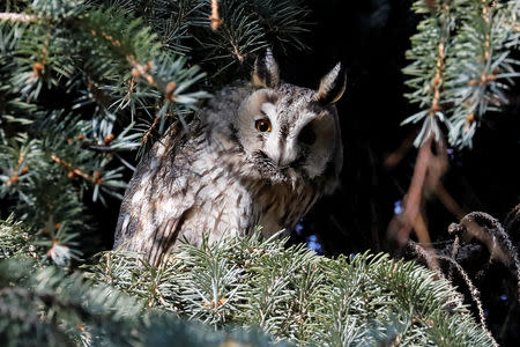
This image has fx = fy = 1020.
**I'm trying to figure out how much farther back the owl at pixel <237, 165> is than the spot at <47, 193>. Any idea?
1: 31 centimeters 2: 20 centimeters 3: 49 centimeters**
1

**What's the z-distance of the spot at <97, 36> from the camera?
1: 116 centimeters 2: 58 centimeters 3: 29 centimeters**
2

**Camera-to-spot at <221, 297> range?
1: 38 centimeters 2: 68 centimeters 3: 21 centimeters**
2

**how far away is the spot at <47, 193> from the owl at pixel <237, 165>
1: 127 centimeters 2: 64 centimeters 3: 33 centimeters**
3

